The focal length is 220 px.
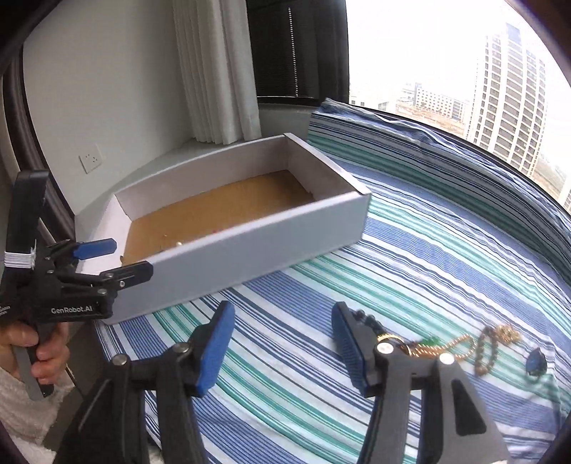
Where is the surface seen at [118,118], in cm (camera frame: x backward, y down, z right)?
(-58.9, -51.9, -66.8)

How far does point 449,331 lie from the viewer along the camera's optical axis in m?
0.24

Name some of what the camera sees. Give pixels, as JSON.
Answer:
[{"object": "wall socket", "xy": [91, 157]}]

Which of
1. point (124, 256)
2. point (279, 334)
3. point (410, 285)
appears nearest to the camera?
point (279, 334)

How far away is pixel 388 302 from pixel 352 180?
0.641 ft

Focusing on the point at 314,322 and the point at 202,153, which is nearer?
the point at 314,322

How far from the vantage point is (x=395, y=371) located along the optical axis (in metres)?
0.06

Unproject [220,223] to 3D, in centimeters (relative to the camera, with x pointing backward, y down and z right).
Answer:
(-43.2, -4.6, -12.7)

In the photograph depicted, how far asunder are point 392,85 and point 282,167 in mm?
485

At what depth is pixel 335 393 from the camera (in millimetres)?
212

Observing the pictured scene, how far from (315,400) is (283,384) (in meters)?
0.04

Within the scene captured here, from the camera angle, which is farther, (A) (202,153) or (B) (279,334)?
(A) (202,153)

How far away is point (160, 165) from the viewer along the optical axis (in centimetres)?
73.5

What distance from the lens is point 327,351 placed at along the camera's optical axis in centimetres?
25.1

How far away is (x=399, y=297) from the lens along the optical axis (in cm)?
29.2

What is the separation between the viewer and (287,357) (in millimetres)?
251

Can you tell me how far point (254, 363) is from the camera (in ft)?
0.81

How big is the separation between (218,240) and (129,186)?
0.37 m
